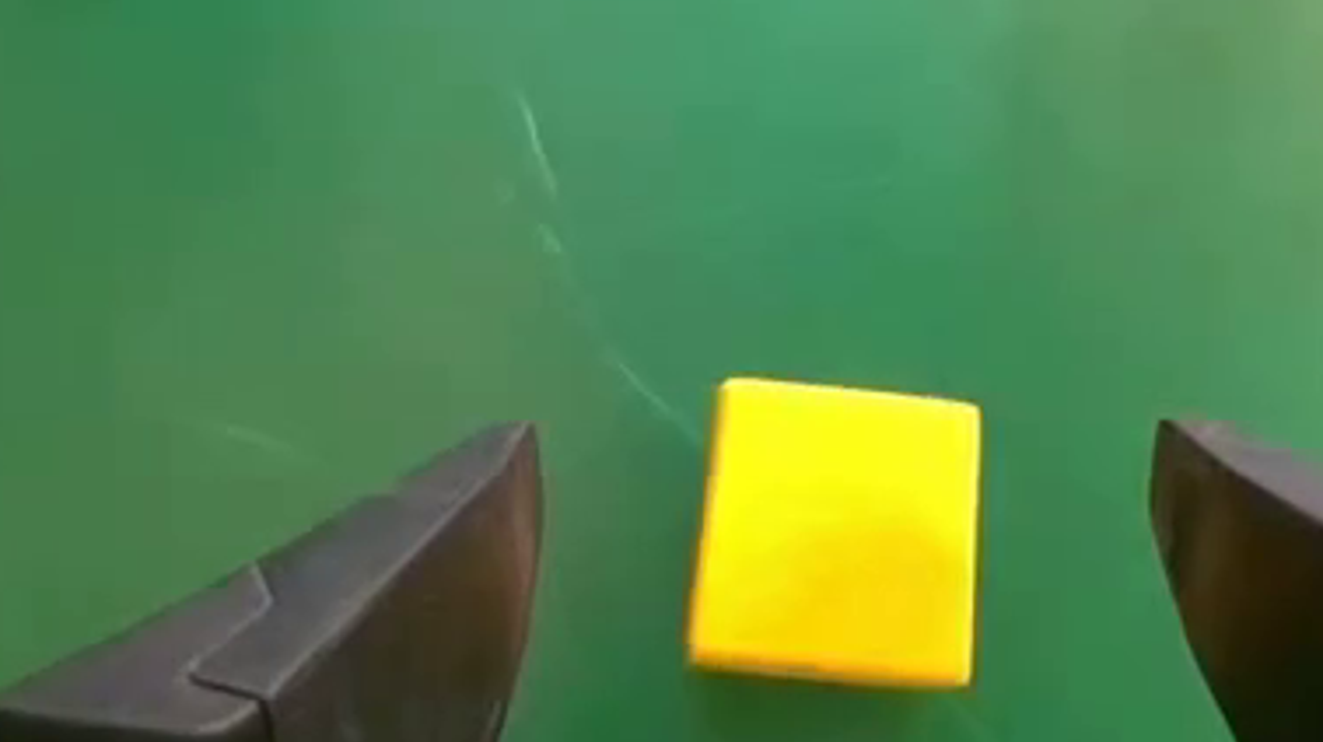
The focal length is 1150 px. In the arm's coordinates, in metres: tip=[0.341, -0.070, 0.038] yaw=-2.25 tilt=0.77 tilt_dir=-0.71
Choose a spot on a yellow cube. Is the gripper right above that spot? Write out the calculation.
Yellow cube: pixel (834, 526)
Going straight down, the gripper lands at: (844, 511)
Offset right in the image ≈ -0.001 m
Offset up in the image ≈ -0.002 m
Image right, in the arm's axes = (cos(yaw), sin(yaw)) = (cos(-2.25), sin(-2.25)) = (-0.628, -0.778)
Image up, in the arm's axes = (-sin(yaw), cos(yaw)) = (0.778, -0.628)
Move = offset right × image right + offset up × image up = -0.001 × (-0.628, -0.778) + (-0.002) × (0.778, -0.628) = (-0.001, 0.002) m
Target = tip + move = (0.341, -0.070) + (-0.001, 0.002) = (0.340, -0.068) m
Distance to move = √((-0.001)² + 0.002²) = 0.002 m
Lined up (within 0.02 m)? 0.002 < 0.02, so yes
